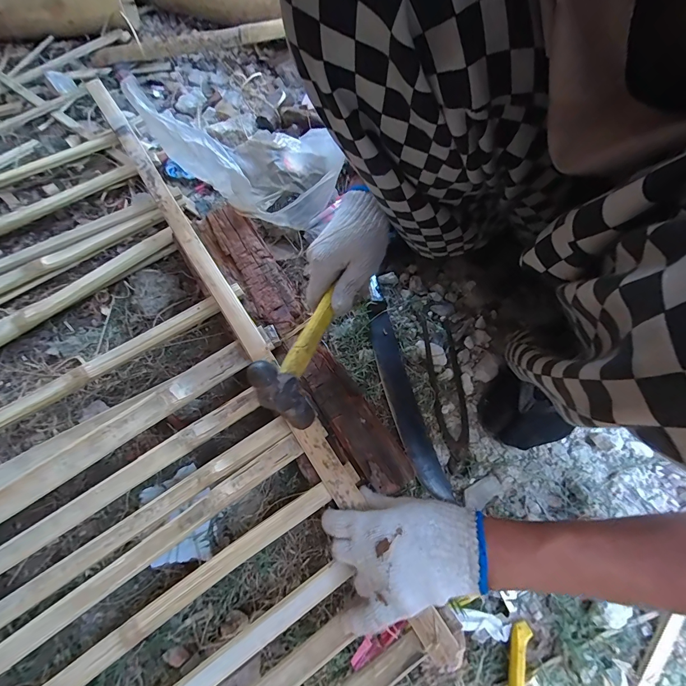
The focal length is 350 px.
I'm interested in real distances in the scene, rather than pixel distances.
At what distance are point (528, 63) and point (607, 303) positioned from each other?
15.6 centimetres

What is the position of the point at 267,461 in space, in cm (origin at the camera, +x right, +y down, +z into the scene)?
(-8.8, 13.7, 40.9)

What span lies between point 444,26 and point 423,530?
35.7 cm

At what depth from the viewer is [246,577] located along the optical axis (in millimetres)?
413

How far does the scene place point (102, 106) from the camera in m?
0.597

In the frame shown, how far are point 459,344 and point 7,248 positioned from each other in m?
0.713

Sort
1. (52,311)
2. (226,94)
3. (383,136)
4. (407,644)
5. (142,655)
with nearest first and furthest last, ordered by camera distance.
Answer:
(383,136) < (407,644) < (142,655) < (52,311) < (226,94)

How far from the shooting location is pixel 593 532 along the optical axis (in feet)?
0.963

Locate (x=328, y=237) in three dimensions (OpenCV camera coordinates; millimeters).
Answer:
(-15, -113, 381)

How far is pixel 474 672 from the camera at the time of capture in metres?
0.374

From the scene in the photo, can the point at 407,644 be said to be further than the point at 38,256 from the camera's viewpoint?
No

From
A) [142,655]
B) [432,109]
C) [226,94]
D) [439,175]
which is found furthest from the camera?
[226,94]

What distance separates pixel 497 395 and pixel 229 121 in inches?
25.47

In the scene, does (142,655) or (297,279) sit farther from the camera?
(297,279)

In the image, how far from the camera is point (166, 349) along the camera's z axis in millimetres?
515

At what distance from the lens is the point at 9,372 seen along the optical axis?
0.490 meters

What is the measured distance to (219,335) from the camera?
52.1 cm

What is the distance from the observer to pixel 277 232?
1.930 ft

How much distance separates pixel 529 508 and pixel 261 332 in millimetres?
403

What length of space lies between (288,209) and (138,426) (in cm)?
36.0

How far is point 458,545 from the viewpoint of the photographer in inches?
12.13

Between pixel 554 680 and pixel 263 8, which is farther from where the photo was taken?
pixel 263 8

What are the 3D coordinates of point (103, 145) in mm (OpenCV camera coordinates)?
(-402, -331, 597)
